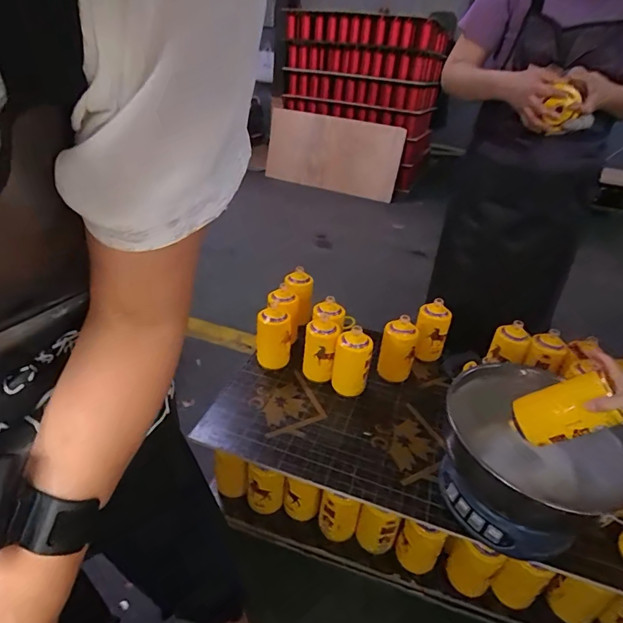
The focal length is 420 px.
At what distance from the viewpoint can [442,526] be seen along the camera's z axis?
32.02 inches

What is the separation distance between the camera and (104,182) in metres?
0.20

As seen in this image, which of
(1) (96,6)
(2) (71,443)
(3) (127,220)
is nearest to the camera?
(1) (96,6)

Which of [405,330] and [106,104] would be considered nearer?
[106,104]

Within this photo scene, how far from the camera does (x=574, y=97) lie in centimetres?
90.4

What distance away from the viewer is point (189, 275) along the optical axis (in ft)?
1.06

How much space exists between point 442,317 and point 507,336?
17.8cm

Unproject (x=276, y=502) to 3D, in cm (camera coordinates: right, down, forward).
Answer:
(-8.1, 44.4, 98.6)

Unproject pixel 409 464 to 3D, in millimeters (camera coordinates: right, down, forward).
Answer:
(217, 338, 935)

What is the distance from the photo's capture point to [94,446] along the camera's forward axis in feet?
0.96

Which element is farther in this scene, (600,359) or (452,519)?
(452,519)

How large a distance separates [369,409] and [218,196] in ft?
2.98

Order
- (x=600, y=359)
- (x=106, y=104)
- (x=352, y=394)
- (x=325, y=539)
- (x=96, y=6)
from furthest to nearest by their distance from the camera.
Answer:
(x=352, y=394) > (x=325, y=539) > (x=600, y=359) > (x=106, y=104) > (x=96, y=6)

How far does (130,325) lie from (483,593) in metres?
0.98

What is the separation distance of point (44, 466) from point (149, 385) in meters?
0.09

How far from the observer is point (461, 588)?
93.7cm

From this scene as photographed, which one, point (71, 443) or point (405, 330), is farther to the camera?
point (405, 330)

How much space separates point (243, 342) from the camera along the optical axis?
1.78 meters

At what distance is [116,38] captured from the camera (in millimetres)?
156

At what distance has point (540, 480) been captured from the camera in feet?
2.53

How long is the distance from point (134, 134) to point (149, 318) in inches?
6.07

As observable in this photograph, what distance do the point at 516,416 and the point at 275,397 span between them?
1.826 ft

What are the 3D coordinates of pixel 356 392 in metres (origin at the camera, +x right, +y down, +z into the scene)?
(0.116, 0.209, 1.097)
